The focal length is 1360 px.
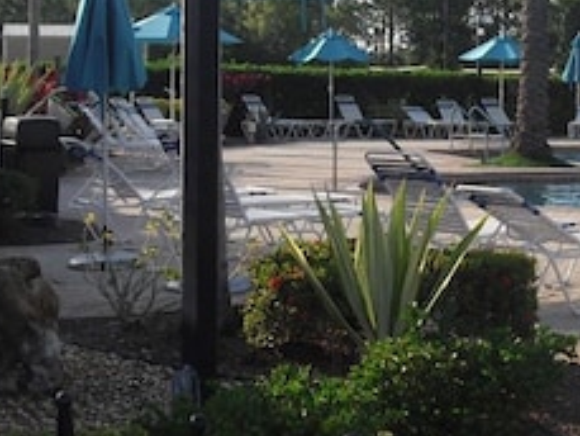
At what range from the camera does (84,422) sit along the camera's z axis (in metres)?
5.14

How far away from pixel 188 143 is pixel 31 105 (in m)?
12.7

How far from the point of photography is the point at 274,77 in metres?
32.3

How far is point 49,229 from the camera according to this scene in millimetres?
11771

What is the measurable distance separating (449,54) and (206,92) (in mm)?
51161

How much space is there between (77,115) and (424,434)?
16189mm

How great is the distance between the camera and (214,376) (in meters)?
4.96

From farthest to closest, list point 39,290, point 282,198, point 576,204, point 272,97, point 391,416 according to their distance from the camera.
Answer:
point 272,97, point 576,204, point 282,198, point 39,290, point 391,416

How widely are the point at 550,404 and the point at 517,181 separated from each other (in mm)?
14385

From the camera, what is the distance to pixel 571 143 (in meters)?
30.2

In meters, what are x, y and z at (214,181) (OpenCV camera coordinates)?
(-0.26, -0.13, 4.83)

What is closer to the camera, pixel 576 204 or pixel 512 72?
pixel 576 204

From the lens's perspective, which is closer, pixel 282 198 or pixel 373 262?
pixel 373 262

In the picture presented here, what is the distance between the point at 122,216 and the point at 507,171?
8.76 meters

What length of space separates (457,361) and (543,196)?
1388 cm

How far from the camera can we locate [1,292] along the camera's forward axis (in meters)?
5.38

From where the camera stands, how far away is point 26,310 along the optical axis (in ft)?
17.8

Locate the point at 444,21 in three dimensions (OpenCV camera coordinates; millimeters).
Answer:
(6331, -8051, 55236)

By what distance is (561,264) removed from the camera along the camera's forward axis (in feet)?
32.3

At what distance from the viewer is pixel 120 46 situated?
11.7 m

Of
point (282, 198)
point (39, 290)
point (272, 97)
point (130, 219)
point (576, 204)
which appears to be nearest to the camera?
point (39, 290)

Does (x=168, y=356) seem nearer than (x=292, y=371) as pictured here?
No

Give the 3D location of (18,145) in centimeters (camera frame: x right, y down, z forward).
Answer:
(-245, -66, 1258)
